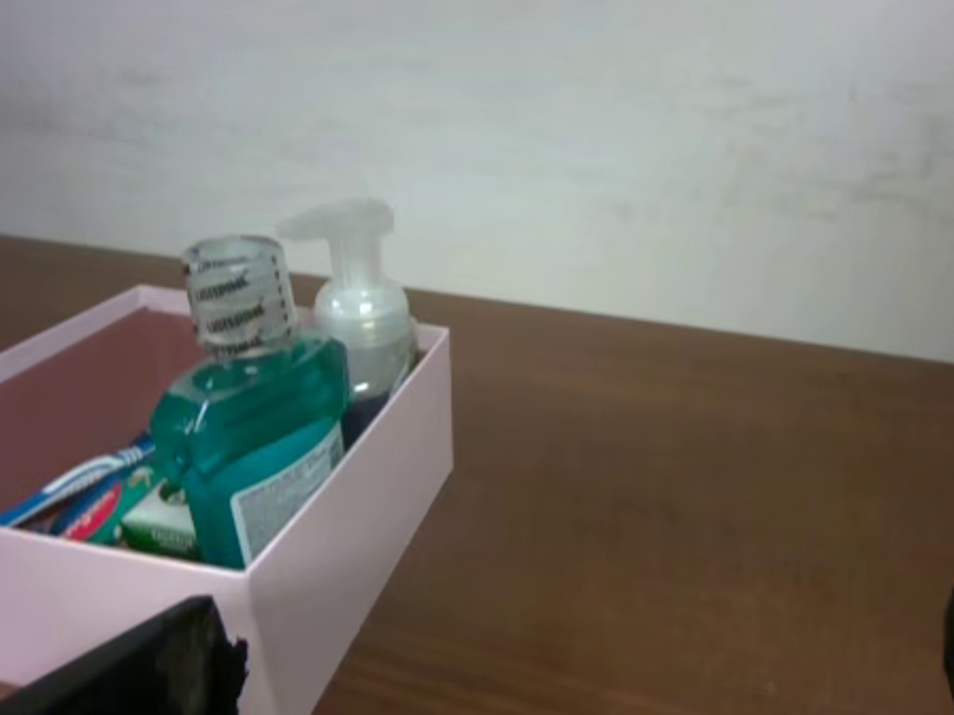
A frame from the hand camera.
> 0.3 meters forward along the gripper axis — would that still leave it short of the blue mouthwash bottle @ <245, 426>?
No.
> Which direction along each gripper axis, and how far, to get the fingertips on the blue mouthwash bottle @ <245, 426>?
Left: 4.2 inches, then down: 1.6 inches, then forward: 5.3 inches.
